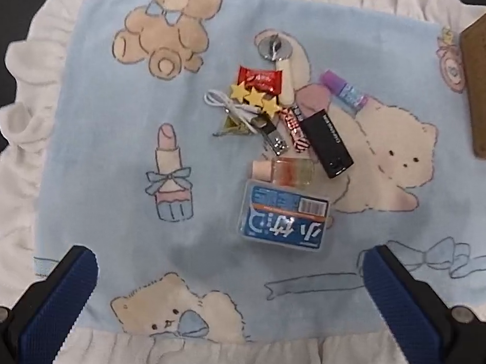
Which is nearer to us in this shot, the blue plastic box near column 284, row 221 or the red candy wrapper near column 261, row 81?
blue plastic box
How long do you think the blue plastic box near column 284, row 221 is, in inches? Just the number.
3.2
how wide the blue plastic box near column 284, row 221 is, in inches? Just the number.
2.0
